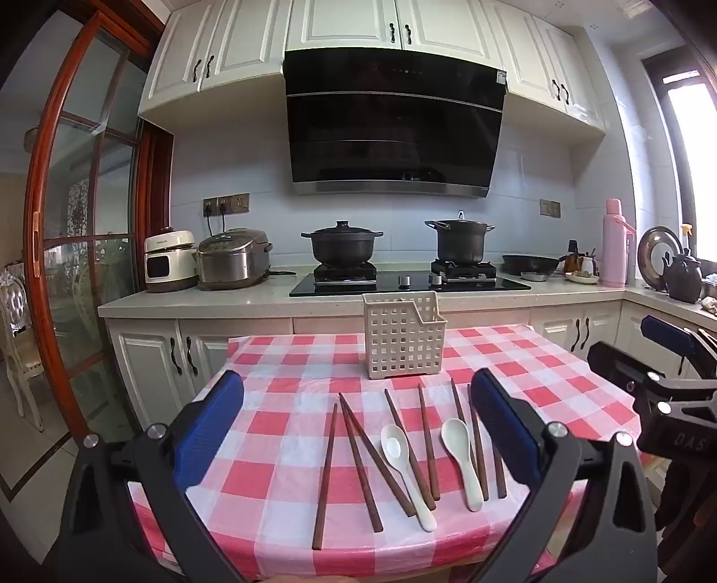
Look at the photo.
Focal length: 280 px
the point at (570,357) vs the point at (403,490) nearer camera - The point at (403,490)
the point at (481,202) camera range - 127.5 cm
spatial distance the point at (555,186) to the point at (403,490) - 175.8 cm
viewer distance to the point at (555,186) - 125.9 cm
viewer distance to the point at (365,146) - 102.3 cm
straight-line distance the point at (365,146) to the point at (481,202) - 66.7 cm
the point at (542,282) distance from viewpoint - 95.8 cm
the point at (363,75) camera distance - 80.8 cm
